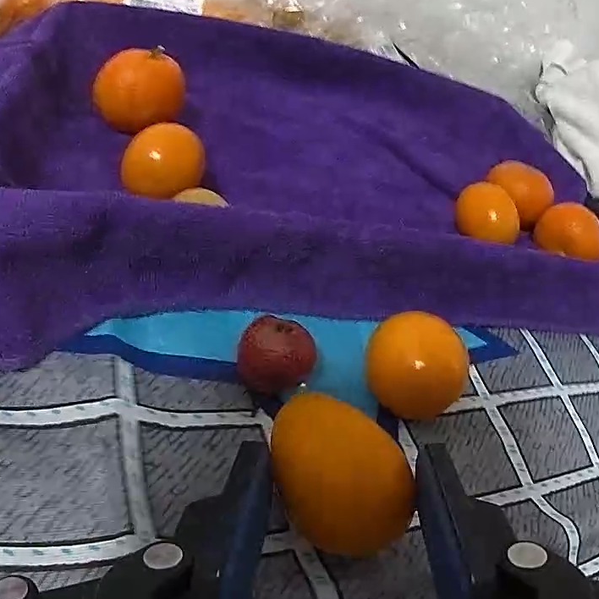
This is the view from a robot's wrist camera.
Prompt: Which 3D move takes the purple towel seen at (339,156) to the red fruit seen at (277,354), stated as camera left/right, up/down and forward/back distances? I need it in inches. Count left and down and forward as positive. Answer in JSON.
Response: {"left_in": 0.6, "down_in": 3.9, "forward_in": -4.7}

Prompt: Would the oval orange fruit seen at (348,491) turn out too wide for fingers spreading to 3 inches? Answer in JSON.
Response: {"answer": false}

Prompt: Would the gripper, opening to 0.36 inches, be wide enough for the red fruit seen at (277,354)? Answer in JSON.
Response: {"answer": false}

Prompt: The oval orange fruit seen at (348,491) doesn't move, so does the purple towel seen at (339,156) have to travel farther from the camera or closer to the camera to get to it? Answer in JSON.
Response: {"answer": "closer"}

